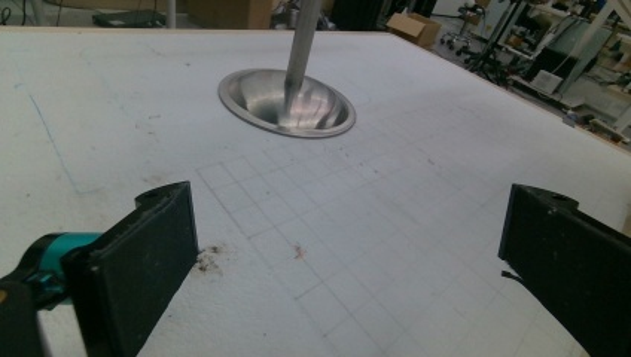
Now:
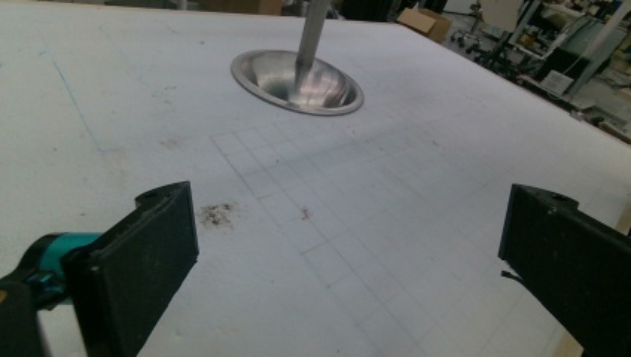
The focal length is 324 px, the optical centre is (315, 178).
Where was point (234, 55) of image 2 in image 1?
[221, 77]
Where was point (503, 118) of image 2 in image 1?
[498, 129]
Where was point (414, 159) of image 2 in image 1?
[410, 181]
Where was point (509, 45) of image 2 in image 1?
[498, 46]
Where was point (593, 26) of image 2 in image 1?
[579, 25]
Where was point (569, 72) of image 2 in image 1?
[557, 71]
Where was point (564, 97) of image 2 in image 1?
[554, 96]
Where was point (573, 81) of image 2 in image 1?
[562, 79]
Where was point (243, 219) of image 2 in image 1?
[232, 262]
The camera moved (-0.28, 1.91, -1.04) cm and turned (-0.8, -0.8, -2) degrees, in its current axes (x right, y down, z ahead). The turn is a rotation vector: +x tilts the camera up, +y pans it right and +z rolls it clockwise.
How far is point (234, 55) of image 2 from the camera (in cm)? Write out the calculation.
Same point in image 1: (221, 77)
Lens distortion: small
Corrected for the turn = (221, 77) rotated by (0.8, 0.8, 2) degrees = (229, 69)
Shift in y = 69 - 55 = 14 px
Pixels from centre = 69 - 178 = -109 px
Depth = (focal length * move down - pixels from centre * move ahead) / shift = (324 * 1.91 - (-109) * (-1.04)) / 14 = (618.84 - 113.36) / 14 = 505.48 / 14 = 36.1 cm
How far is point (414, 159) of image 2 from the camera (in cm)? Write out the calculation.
Same point in image 1: (410, 181)
Lens distortion: small
Corrected for the turn = (410, 181) rotated by (0.8, 0.8, 2) degrees = (415, 180)
Shift in y = 180 - 159 = 21 px
Pixels from centre = 180 - 178 = 2 px
Depth = (focal length * move down - pixels from centre * move ahead) / shift = (324 * 1.91 - 2 * (-1.04)) / 21 = (618.84 - (-2.08)) / 21 = 620.92 / 21 = 29.6 cm
